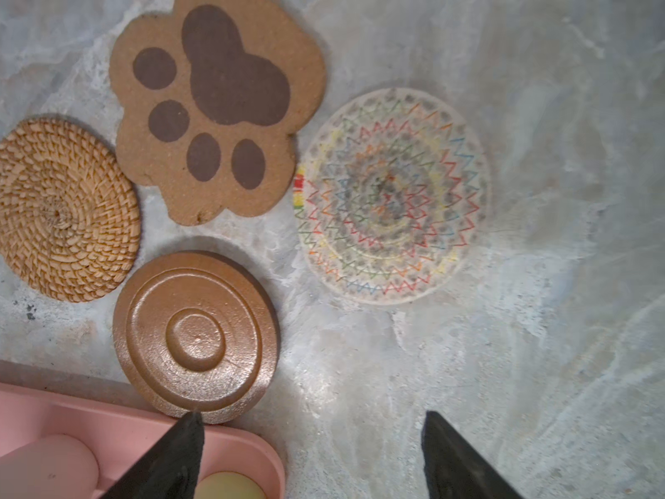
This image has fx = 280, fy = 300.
camera to the surface at (126, 35) distance pls
15.3 cm.

In three-dimensional space, how far apart are the surface at (134, 364) and the surface at (479, 392)?
22.9 cm.

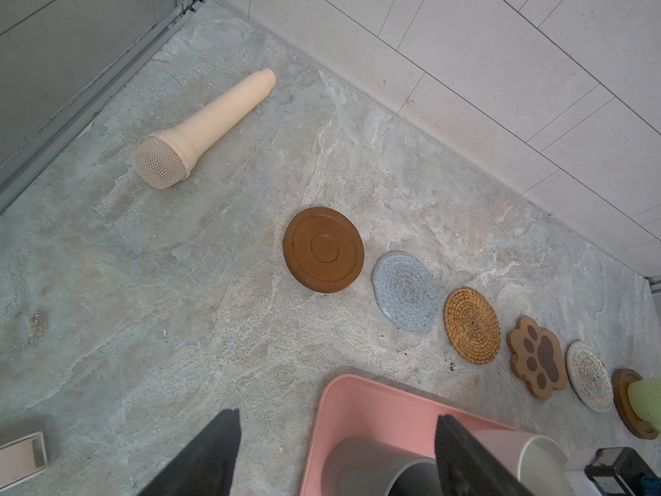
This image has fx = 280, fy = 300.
camera to the surface at (476, 186) distance pls
53.5 cm.

In three-dimensional space, how far apart are the surface at (476, 186) and the surface at (35, 397)?
64.3 cm.

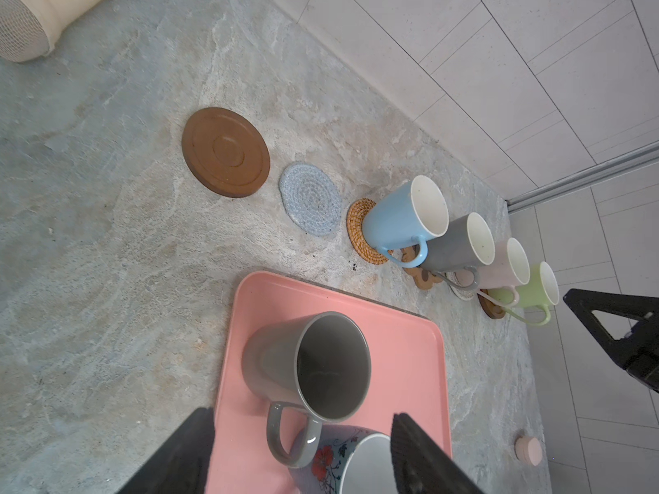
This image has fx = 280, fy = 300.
camera to the surface at (99, 415) distance pls
20.1 cm.

In three-dimensional space, how far apart are the surface at (448, 448) and the surface at (435, 474)?
46.2 cm.

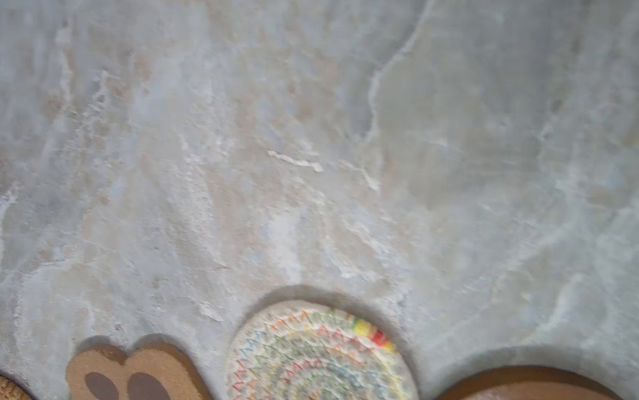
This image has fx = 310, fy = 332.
camera to the surface at (193, 146) distance pls
16.2 cm.

In three-dimensional space, how far apart are the surface at (631, 358) and the surface at (130, 253)?
25.3 cm.

